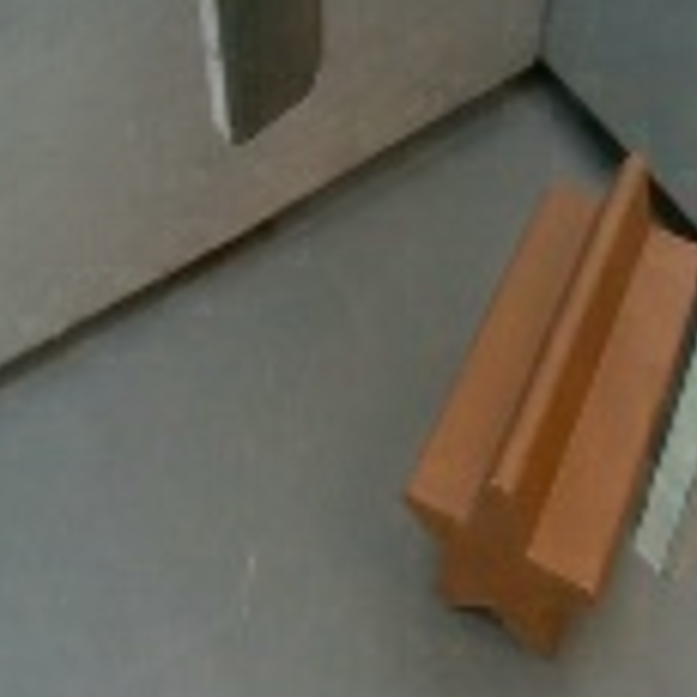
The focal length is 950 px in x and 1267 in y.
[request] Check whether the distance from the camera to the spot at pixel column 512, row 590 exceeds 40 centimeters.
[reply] No.
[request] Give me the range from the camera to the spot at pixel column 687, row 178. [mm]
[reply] I'd estimate 326 millimeters.
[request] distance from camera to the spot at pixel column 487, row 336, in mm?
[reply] 269 millimeters from the camera.
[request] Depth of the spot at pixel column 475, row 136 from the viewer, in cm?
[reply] Maybe 37 centimeters.
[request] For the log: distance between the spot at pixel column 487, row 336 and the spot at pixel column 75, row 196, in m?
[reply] The distance is about 0.14 meters.
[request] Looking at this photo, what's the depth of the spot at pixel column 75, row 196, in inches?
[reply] 12 inches.
